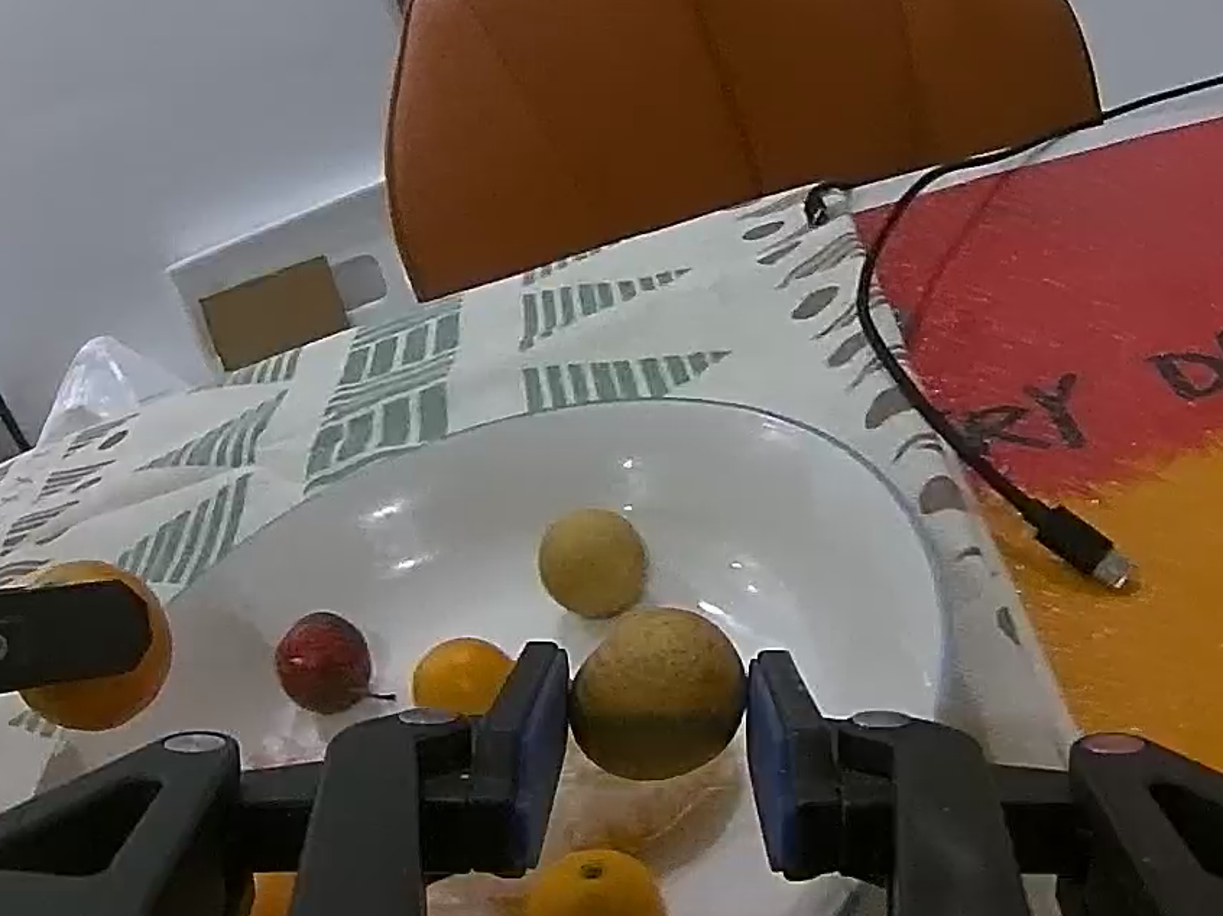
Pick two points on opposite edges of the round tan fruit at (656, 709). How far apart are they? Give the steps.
True size ≈ 2.3 cm
Opposite edges: (652, 781), (663, 607)
Size in pixels = √((663 - 652)² + (781 - 607)²) = 174 px
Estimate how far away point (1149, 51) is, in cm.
114.7
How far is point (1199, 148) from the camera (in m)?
0.43
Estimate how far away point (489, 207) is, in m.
0.68
